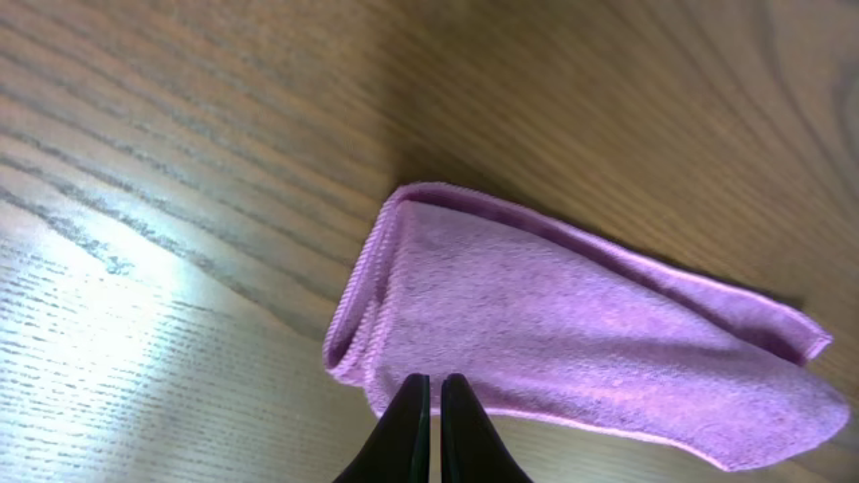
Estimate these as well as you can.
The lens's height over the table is 184 mm.
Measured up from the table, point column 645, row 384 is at 24 mm.
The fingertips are 106 mm off the table.
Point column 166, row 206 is 0 mm above the table.
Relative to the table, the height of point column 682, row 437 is 20 mm.
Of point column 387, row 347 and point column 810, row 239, point column 810, row 239 is lower.
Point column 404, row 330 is 21 mm above the table.
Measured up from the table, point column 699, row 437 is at 23 mm.
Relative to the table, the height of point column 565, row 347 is 19 mm.
